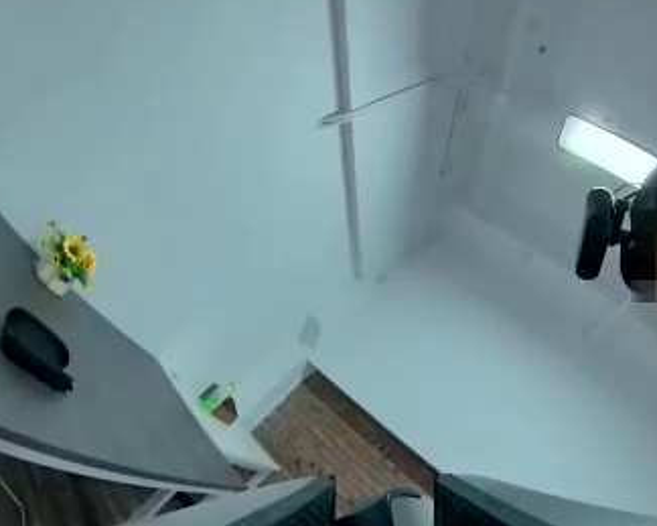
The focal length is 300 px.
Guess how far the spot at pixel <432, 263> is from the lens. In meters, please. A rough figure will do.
The camera is 2.59 meters from the spot at pixel <432, 263>.

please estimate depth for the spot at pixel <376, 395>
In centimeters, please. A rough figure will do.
It's 190 centimeters away.

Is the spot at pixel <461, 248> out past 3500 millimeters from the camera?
no

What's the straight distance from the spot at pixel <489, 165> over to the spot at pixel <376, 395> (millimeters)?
I'd say 1840 millimeters.

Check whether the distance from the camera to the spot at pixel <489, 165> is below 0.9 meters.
no

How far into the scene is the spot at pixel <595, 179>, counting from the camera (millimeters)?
It's about 1473 millimeters away.

